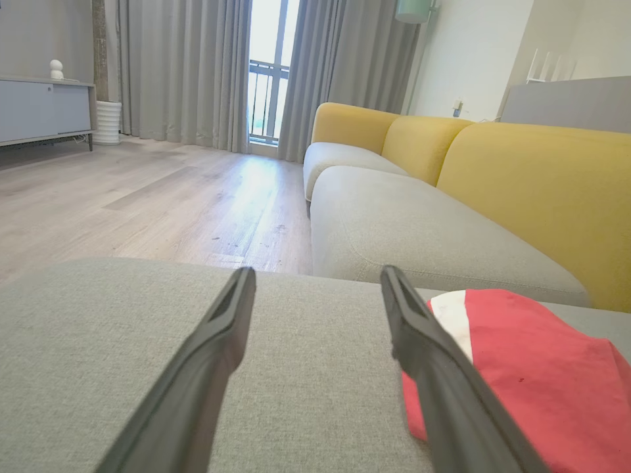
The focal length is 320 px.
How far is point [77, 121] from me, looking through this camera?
2268 mm, roughly.
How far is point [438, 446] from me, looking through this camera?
63 mm, roughly.
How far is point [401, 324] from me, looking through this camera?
82 mm, roughly.
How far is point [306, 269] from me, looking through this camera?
1276 mm, roughly.
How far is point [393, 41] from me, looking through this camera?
3292 mm, roughly.
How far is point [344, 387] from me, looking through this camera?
252 mm, roughly.
